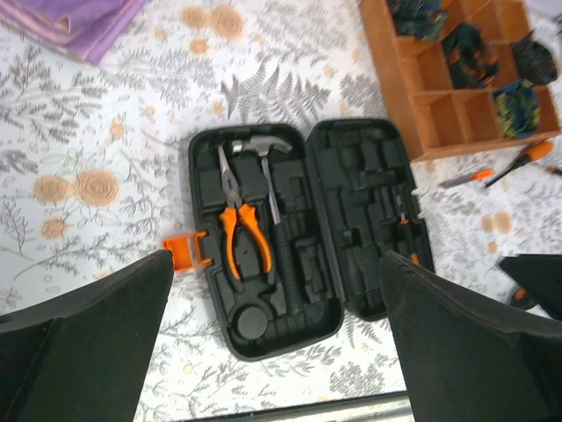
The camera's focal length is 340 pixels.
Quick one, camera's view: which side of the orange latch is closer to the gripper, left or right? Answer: right
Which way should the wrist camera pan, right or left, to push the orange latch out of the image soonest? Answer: right
